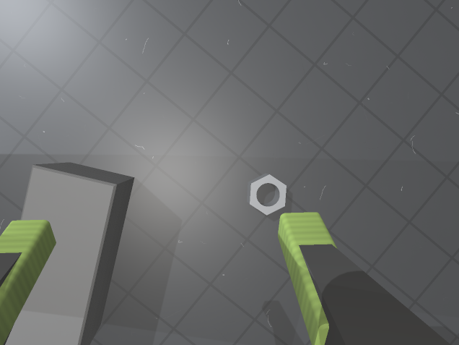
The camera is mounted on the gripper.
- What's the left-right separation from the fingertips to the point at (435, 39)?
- 18.8 cm to the right.
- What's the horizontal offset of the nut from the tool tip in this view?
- Close to 6.7 cm to the right.
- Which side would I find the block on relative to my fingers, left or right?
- Left, judging by the image.
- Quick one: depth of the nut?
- The depth is 24.2 cm.
